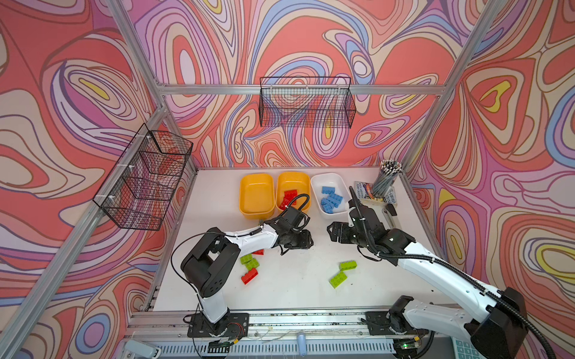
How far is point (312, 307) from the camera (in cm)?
79.6
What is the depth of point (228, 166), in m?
1.283
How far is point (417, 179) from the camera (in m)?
1.172
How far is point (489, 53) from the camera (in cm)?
75.4
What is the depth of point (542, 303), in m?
0.582
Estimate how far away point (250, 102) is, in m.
0.997
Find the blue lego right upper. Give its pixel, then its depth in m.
(324, 188), 1.112 m
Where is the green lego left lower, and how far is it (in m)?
(253, 264), 0.870 m
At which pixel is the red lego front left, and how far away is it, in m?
(248, 277), 0.826 m
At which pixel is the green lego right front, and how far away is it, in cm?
(336, 282), 83.3 cm
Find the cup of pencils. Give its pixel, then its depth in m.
(390, 168), 0.966 m
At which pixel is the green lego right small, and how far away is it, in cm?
(351, 264), 86.5 cm
